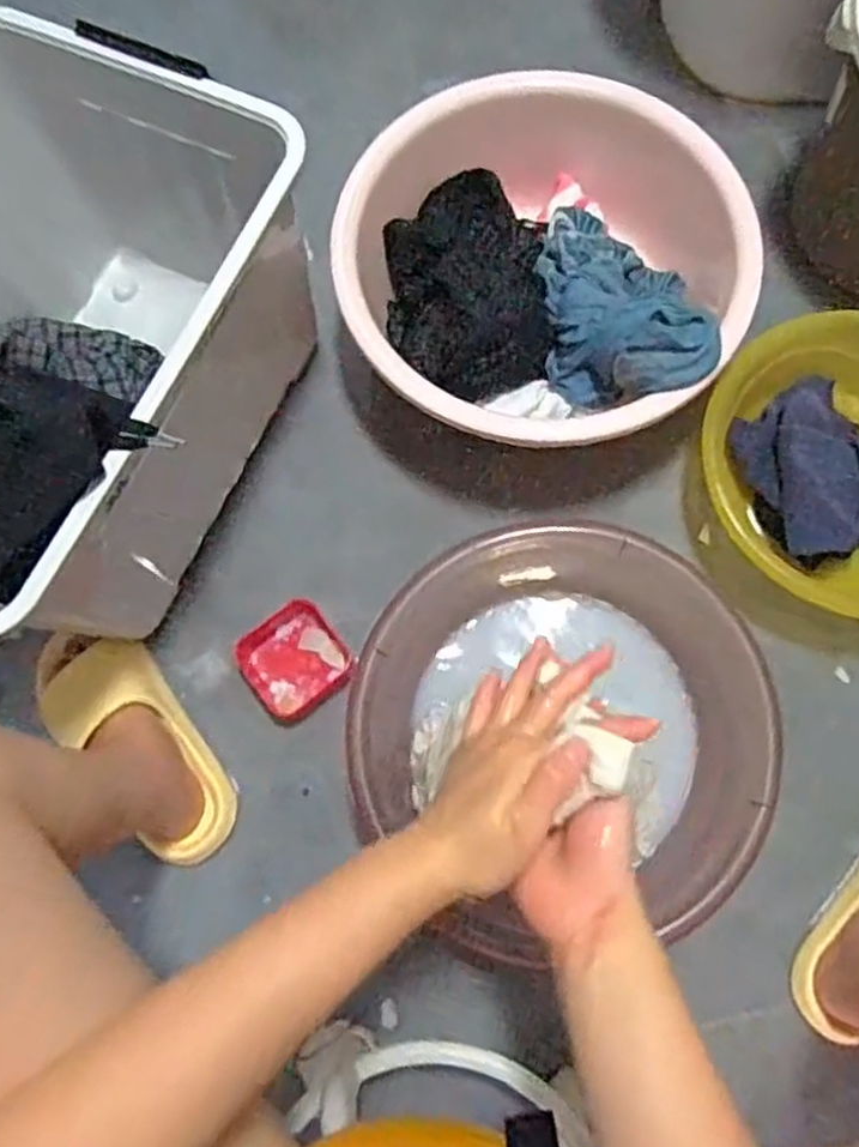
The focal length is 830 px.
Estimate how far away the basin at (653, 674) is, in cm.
72.3
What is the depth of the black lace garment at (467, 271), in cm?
81.7
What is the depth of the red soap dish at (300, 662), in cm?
79.2
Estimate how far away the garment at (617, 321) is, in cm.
78.3
